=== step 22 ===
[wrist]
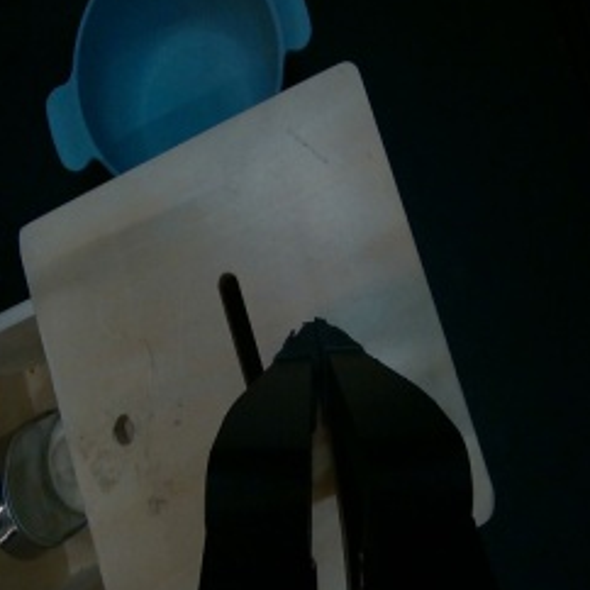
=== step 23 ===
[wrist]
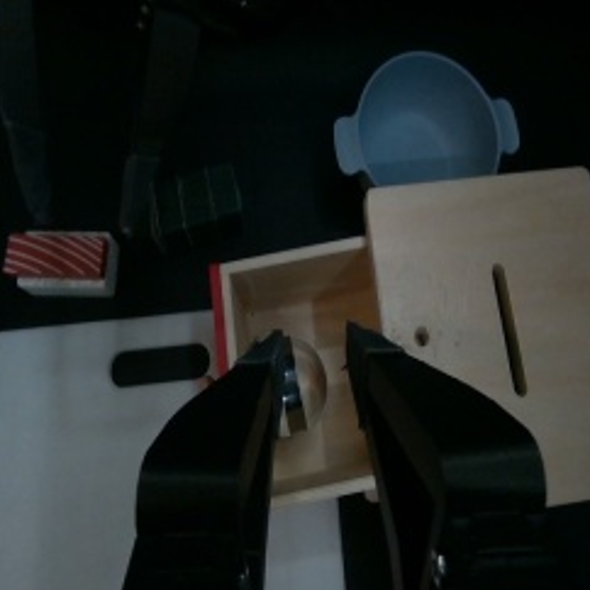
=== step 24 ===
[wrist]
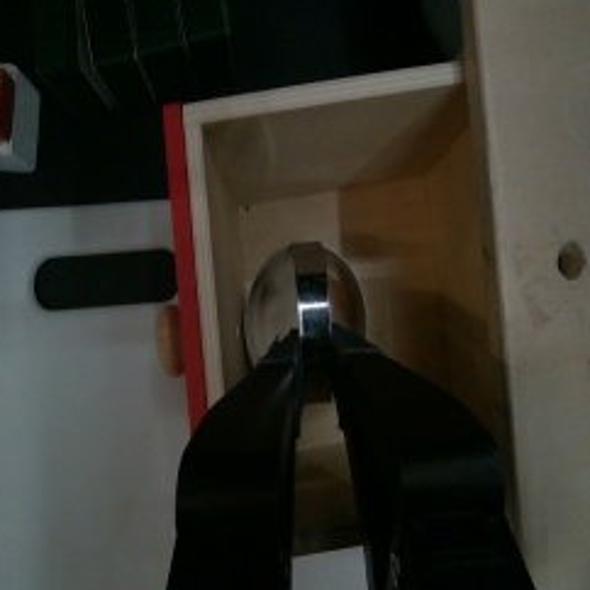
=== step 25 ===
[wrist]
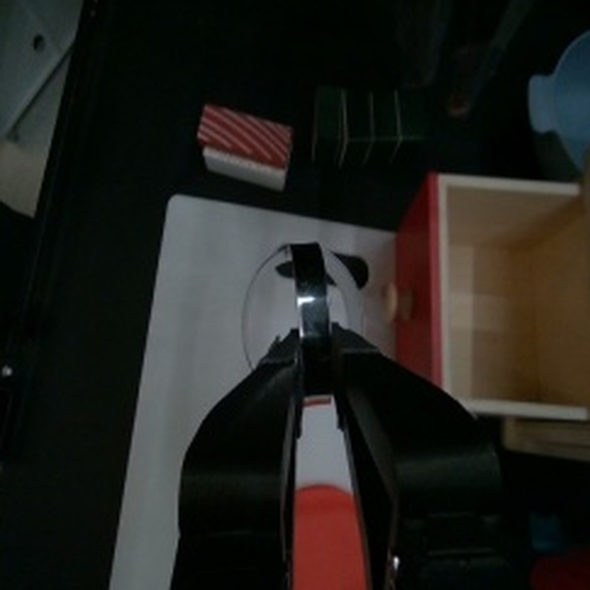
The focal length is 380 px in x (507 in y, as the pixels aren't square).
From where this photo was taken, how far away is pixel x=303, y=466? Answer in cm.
29.1 cm
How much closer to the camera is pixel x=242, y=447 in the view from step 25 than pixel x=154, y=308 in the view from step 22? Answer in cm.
8.2 cm
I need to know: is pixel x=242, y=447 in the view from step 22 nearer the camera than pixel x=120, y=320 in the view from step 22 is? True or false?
true
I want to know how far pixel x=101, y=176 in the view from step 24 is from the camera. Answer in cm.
22.6 cm
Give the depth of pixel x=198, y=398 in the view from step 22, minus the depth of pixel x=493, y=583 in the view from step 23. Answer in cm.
9.2 cm
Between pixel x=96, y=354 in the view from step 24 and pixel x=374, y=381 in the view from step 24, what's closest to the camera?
pixel x=374, y=381 in the view from step 24
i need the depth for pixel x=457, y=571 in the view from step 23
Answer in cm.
6.6 cm
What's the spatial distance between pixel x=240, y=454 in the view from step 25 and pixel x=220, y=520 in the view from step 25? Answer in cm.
0.9 cm
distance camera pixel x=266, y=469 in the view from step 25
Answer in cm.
7.2 cm
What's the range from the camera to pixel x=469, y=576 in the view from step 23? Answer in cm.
6.5 cm
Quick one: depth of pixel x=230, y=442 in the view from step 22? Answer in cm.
7.6 cm
